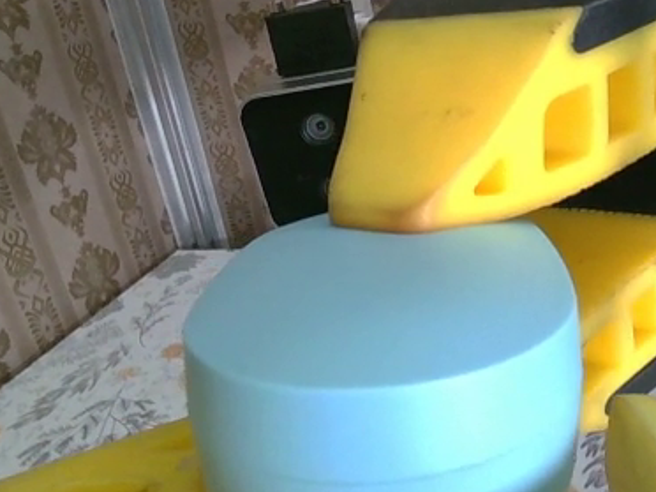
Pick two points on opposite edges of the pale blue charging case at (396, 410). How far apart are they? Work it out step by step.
True size ≈ 3.9 cm
Opposite edges: (191, 410), (577, 410)
Size in the image = 577 − 191 = 386 px
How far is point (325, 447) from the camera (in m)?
0.061
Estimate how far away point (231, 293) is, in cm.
7.6
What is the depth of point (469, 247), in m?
0.081
